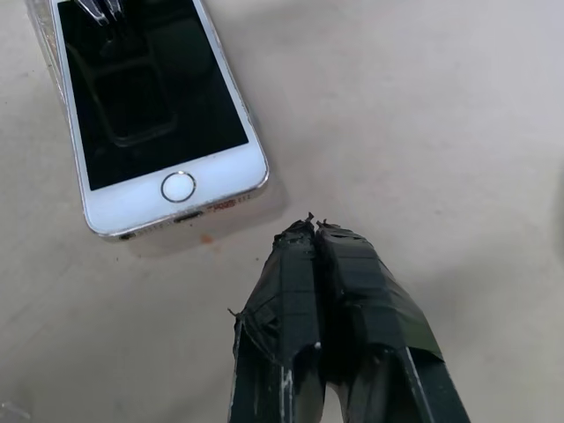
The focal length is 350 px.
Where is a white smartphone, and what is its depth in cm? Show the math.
Pixel: (169, 153)
Edge pixels: (69, 123), (240, 93)
Size in pixels = sqrt((240 - 69)**2 + (123 - 93)**2) = 174 px
True size ~ 6.3 cm
Distance = focal length * true size / size in pixels = 350 * 6.3 / 174 = 12.7 cm
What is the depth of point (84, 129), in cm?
12.4
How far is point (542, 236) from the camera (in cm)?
13.4
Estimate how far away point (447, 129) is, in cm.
14.7
